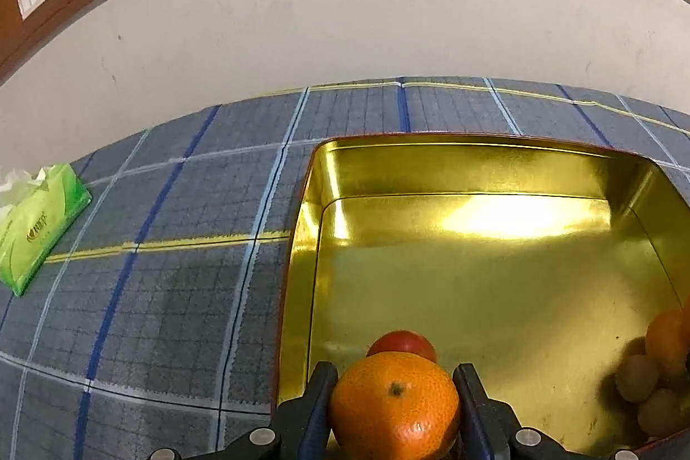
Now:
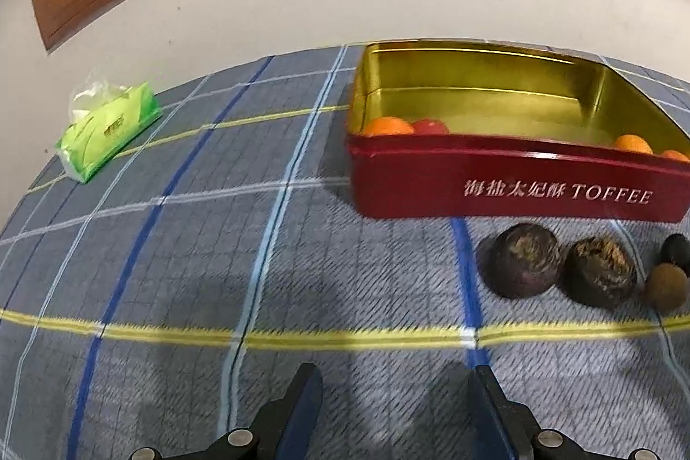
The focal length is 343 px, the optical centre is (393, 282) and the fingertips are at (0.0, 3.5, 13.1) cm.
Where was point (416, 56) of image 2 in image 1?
[389, 153]
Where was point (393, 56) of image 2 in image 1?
[357, 153]
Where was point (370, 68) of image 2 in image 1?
[326, 173]
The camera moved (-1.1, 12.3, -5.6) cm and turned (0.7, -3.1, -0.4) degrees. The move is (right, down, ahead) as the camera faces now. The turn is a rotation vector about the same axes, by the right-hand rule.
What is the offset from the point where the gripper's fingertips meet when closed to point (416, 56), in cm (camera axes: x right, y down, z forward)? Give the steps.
Match in image 1: (389, 153)
Lens distortion: too large to triangulate
Depth by eye ≈ 25.4 cm
Right of the camera ≈ 2.0 cm
Down from the camera ≈ -19.8 cm
From the fingertips = (right, down, depth) - fingertips = (2.0, -19.8, 25.4) - (0.0, 3.5, 13.1) = (2.0, -23.3, 12.3) cm
Would the fingertips close on that exact spot? no
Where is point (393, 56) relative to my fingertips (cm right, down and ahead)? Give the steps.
Match in image 1: (357, 153)
Lens distortion: too large to triangulate
Depth by eye ≈ 25.3 cm
Right of the camera ≈ 0.0 cm
Down from the camera ≈ -19.8 cm
From the fingertips = (right, down, depth) - fingertips = (0.0, -19.8, 25.3) - (0.0, 3.5, 13.1) = (0.0, -23.3, 12.2) cm
Would the fingertips close on that exact spot? no
